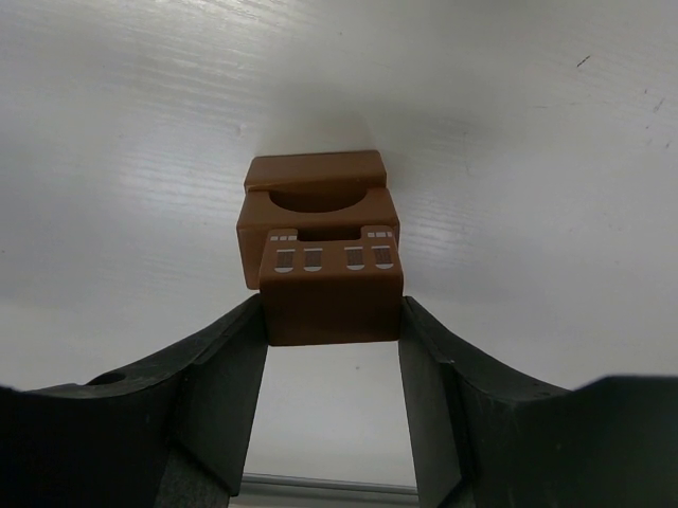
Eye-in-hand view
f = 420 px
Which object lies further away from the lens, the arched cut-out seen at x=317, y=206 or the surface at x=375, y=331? The arched cut-out seen at x=317, y=206.
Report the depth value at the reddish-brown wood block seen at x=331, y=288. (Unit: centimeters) Approx. 13.1cm.
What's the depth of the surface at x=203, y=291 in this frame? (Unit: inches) Approx. 9.2in.
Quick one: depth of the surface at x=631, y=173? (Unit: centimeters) Approx. 21.1cm.
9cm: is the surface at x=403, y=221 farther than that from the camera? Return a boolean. True
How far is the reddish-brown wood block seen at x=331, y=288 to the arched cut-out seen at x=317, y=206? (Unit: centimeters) Approx. 5.4cm.
